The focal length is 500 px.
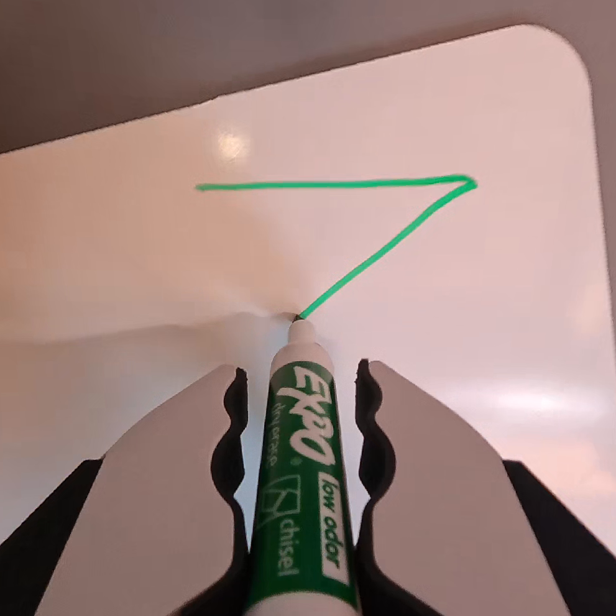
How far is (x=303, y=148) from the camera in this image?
16.1 cm

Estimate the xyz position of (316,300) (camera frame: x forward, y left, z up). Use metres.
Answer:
(0.162, -0.002, 0.001)

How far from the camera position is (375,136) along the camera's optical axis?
0.532 feet

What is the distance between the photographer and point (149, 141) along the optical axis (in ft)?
0.520

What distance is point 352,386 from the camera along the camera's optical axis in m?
0.163

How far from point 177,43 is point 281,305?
0.079 metres

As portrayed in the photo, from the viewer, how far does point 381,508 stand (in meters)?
0.078

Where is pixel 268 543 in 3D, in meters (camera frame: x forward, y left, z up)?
(0.072, 0.006, -0.036)

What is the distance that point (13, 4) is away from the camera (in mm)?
157

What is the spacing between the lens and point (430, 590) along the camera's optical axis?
63 mm

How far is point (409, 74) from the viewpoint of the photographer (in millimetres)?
162

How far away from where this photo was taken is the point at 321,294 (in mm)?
162

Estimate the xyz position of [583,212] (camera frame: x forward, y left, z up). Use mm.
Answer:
(166, -86, 28)
